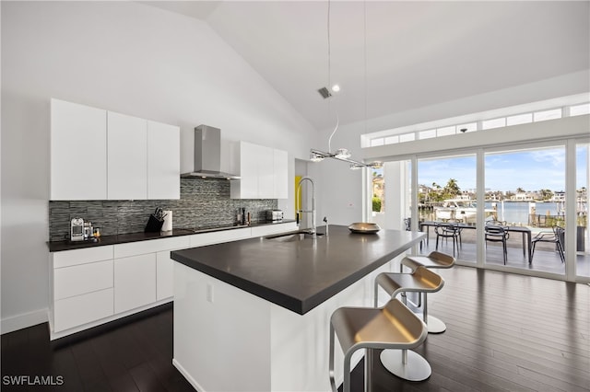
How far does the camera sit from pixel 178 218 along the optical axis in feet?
12.1

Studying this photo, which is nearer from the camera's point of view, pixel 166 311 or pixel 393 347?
pixel 393 347

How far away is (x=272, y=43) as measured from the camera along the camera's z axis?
411 centimetres

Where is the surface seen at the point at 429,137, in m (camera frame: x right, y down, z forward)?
(2.80, -1.22, 5.02)

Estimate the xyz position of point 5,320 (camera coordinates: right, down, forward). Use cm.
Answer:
(-281, 121, 233)

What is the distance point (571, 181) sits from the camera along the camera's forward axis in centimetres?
373

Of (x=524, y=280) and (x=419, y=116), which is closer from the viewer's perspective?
(x=524, y=280)

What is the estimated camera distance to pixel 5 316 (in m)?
2.35

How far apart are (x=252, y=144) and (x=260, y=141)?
595 mm

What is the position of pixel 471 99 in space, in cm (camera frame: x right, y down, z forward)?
(313, -171, 426)

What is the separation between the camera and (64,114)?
239cm

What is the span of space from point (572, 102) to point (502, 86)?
0.97 metres

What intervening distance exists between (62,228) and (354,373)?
3.29 m

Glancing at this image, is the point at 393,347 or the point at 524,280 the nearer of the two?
the point at 393,347

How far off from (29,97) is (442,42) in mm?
5116

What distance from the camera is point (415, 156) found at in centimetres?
508

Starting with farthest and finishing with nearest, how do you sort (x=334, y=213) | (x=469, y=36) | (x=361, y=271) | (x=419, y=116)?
1. (x=334, y=213)
2. (x=419, y=116)
3. (x=469, y=36)
4. (x=361, y=271)

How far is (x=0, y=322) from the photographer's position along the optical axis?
7.56ft

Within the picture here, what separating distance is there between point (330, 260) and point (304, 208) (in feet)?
16.5

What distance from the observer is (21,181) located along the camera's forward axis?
245 cm

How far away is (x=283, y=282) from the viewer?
112 cm

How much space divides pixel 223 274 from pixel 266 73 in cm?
462

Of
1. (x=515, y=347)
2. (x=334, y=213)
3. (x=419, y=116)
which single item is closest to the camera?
(x=515, y=347)
